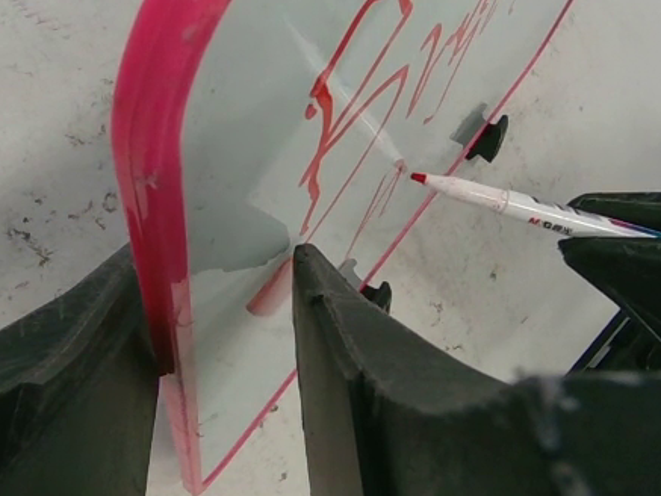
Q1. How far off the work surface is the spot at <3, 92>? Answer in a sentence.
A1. Its height is 0.0 centimeters.

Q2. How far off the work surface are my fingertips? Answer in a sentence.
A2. I'd estimate 15.1 centimeters.

